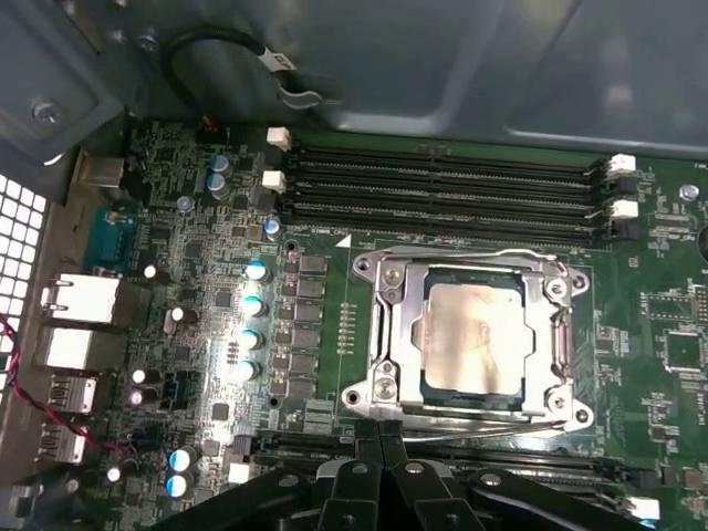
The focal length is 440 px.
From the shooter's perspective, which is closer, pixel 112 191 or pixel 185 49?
pixel 185 49

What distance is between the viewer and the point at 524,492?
0.336 ft

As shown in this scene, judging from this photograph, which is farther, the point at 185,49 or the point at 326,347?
the point at 326,347

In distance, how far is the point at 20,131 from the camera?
0.13 metres

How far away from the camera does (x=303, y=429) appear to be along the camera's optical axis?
17.7 centimetres

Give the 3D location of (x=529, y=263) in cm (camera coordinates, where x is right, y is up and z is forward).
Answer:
(7.7, 0.3, 18.9)

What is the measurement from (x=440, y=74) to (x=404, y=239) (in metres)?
0.07

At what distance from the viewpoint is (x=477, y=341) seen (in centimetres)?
17.7

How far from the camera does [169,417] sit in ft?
0.58

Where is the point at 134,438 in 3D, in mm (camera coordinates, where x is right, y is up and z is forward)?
(-80, -62, 160)

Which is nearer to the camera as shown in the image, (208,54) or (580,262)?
(208,54)

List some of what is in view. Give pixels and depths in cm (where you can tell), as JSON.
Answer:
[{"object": "thin wire lever", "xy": [487, 430]}, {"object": "green motherboard", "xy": [333, 321], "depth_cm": 18.6}]

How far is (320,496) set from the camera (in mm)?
107

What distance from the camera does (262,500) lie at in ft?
0.32

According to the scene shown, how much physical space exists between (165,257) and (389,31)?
0.13 meters

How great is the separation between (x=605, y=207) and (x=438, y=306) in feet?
0.28

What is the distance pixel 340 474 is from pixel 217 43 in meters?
0.15

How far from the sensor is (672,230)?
19.5cm
